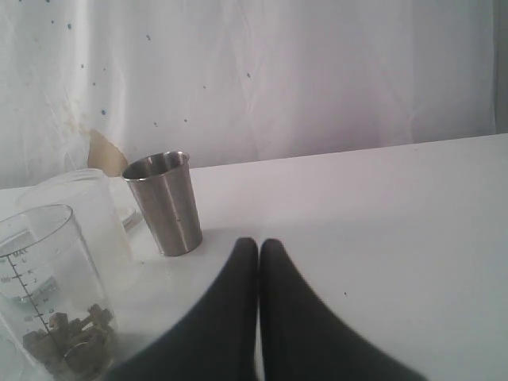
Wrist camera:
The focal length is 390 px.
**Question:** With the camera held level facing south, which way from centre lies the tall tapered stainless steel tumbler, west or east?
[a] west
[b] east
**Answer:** b

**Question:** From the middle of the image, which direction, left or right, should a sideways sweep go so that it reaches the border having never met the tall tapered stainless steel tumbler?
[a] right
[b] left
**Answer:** a

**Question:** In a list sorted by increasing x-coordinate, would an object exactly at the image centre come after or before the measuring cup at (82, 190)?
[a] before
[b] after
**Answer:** b

